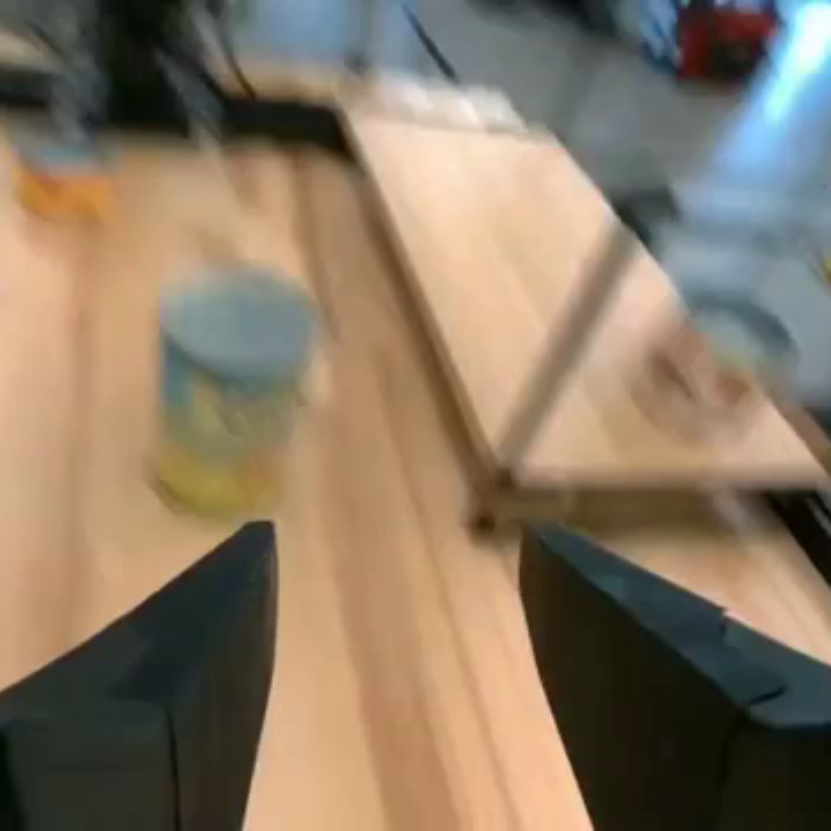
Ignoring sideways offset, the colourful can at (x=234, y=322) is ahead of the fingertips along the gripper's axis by 205 mm.
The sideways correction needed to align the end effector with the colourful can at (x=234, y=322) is 55 mm left.
